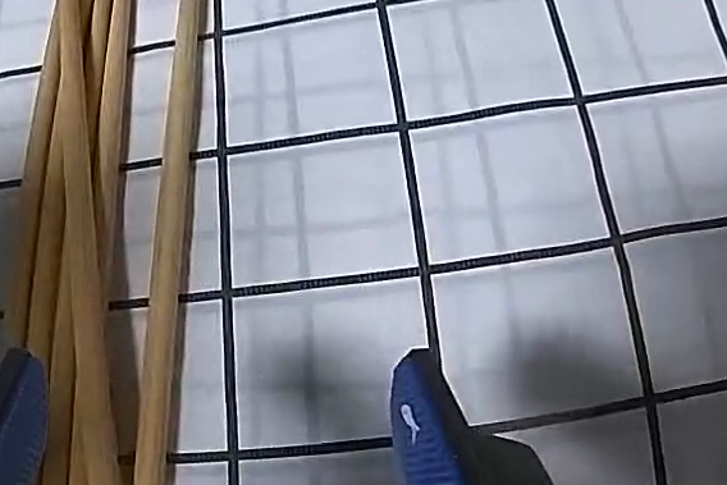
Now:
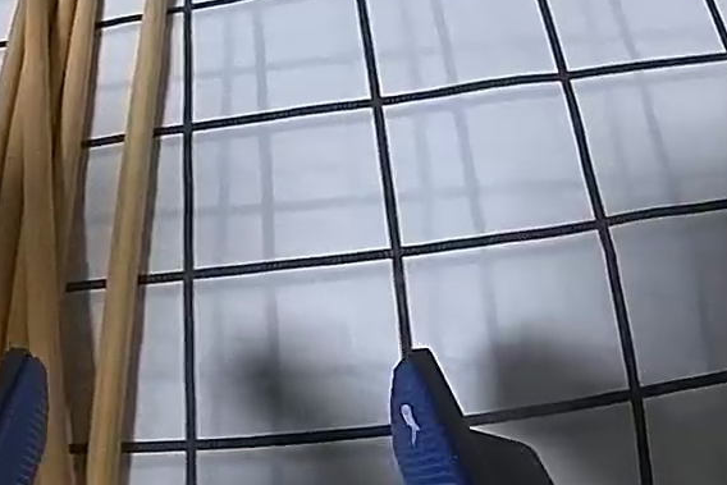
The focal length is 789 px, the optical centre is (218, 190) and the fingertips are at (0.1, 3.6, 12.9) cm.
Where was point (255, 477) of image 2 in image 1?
[294, 484]
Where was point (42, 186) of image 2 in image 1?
[83, 207]
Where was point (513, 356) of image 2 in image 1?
[534, 366]
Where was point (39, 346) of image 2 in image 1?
[85, 361]
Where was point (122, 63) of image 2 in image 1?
[155, 88]
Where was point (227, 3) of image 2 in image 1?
[256, 29]
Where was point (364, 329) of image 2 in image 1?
[395, 344]
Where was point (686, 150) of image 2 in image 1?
[695, 169]
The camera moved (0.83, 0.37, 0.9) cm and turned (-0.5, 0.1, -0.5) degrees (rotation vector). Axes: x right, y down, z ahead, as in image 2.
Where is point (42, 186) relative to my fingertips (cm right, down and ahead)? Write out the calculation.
Same point in image 1: (83, 207)
Lens distortion: small
Corrected for the turn = (83, 207) rotated by (0.5, -0.1, 0.5) degrees = (81, 199)
Disparity in x = 81 - 42 = 39 px
Pixels from centre = 81 - 218 = -137 px
Depth = (focal length * move right - pixels from centre * move ahead) / disparity = (789 * 0.83 - (-137) * 0.9) / 39 = (654.87 - (-123.3)) / 39 = 778.17 / 39 = 20.0 cm
Right of the camera = (x - centre x) * depth / focal length = (42 - 218) * 20.0 / 789 = -4.5 cm
Down from the camera = (y - centre y) * depth / focal length = (186 - 190) * 20.0 / 789 = -0.1 cm
Offset = (right, down, depth) - fingertips = (-4.5, -0.1, 20.0) - (0.1, 3.6, 12.9) = (-4.6, -3.7, 7.1) cm
If I closed now, would that point be between the fingertips? no
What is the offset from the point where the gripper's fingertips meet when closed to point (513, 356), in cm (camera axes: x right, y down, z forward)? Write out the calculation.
Same point in image 1: (534, 366)
Lens distortion: too large to triangulate
Estimated depth: about 15.3 cm
Right of the camera: about 6.1 cm
Down from the camera: about 3.4 cm
Offset = (right, down, depth) - fingertips = (6.1, 3.4, 15.3) - (0.1, 3.6, 12.9) = (6.0, -0.2, 2.4) cm
If I closed now, would that point be between the fingertips? no
